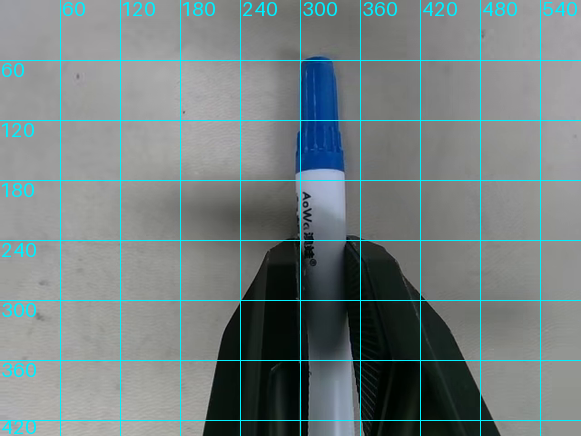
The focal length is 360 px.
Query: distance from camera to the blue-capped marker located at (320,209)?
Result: about 9.4 centimetres
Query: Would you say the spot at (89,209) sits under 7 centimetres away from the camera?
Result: no
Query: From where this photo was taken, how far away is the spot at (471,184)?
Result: about 10.5 centimetres
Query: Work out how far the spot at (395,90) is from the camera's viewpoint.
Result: about 10.5 centimetres
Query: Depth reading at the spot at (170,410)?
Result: about 9.8 centimetres
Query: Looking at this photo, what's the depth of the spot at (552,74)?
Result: about 10.9 centimetres
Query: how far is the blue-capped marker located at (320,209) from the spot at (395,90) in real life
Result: about 4.3 centimetres
